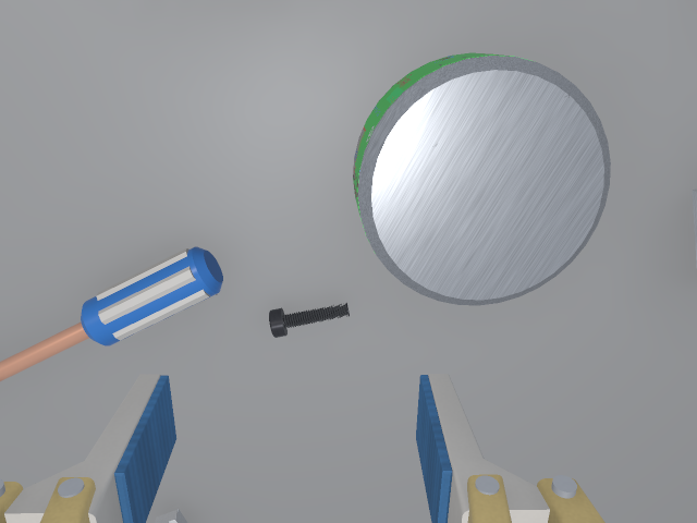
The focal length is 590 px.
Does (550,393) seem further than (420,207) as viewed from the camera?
Yes

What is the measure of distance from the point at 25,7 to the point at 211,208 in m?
0.090

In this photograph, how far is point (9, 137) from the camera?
212mm

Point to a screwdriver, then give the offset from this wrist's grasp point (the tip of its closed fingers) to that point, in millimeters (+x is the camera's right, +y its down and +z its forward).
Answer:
(132, 306), offset (-65, -22, 59)

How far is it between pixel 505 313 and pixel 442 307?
27mm

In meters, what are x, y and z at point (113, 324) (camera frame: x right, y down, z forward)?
(-0.087, 0.023, 0.218)

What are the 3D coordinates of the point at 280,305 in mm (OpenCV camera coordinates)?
(-28, 18, 241)

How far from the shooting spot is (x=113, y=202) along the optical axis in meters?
0.222

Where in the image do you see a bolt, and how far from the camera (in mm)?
(303, 318), 236 mm

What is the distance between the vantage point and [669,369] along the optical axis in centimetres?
26.3

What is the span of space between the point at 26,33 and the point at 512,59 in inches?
6.36

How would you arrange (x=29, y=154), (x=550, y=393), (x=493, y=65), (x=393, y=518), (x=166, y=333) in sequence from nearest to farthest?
1. (x=493, y=65)
2. (x=29, y=154)
3. (x=166, y=333)
4. (x=550, y=393)
5. (x=393, y=518)

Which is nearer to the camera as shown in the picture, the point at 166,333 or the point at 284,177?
the point at 284,177

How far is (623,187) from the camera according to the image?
23.1cm

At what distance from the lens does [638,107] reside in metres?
0.220

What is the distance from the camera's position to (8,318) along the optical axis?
237 mm

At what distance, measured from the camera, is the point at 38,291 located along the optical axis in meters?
0.233

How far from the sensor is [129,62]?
0.205 metres

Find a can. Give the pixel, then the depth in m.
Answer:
(480, 178), 0.191 m

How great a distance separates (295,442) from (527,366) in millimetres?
109
